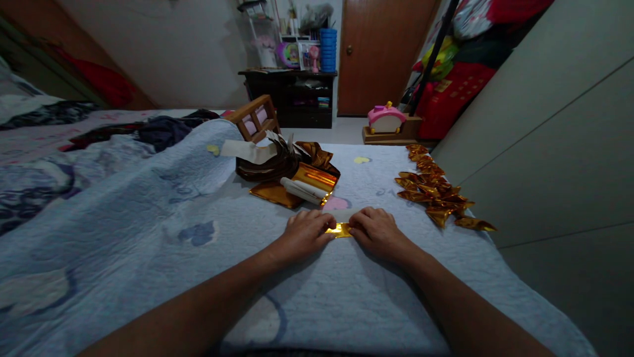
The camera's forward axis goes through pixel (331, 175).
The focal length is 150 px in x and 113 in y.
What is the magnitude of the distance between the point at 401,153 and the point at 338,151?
22.7 centimetres

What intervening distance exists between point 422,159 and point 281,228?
0.503m

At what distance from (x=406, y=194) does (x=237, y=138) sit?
67.5 cm

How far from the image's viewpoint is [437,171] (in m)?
0.453

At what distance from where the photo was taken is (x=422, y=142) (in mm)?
1125

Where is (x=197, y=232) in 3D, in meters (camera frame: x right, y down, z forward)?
(-0.269, 0.152, 0.310)

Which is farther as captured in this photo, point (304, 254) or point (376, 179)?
point (376, 179)

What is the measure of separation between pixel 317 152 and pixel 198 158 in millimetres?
349

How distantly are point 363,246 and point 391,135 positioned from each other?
1104 millimetres

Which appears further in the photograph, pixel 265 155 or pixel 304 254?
pixel 265 155

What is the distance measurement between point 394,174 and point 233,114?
70.3 centimetres

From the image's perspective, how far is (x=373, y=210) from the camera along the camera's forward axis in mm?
317

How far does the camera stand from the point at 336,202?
1.233 feet

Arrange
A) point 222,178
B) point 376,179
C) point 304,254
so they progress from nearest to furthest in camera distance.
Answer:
1. point 304,254
2. point 376,179
3. point 222,178

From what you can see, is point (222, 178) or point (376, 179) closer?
point (376, 179)

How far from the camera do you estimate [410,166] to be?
19.41 inches

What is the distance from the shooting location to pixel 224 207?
1.179 feet

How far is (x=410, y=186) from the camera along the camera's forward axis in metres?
0.404

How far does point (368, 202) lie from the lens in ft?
1.240

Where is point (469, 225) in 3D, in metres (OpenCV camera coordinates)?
(0.295, 0.140, 0.326)

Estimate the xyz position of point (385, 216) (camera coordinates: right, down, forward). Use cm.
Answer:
(11.0, 10.8, 30.9)

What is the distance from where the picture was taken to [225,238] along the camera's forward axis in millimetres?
302

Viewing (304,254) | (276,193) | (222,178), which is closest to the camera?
(304,254)
